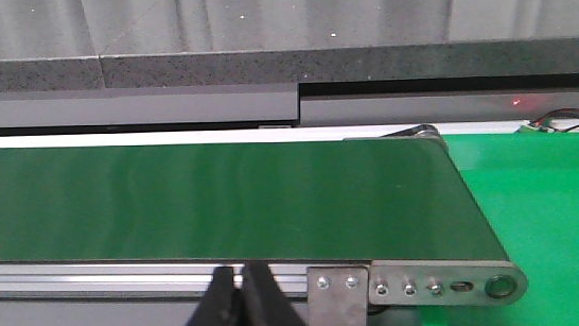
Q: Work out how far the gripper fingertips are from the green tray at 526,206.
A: 0.399 meters
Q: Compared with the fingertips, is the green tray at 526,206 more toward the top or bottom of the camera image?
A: top
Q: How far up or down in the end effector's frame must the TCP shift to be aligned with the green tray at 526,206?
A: down by 0.118 meters
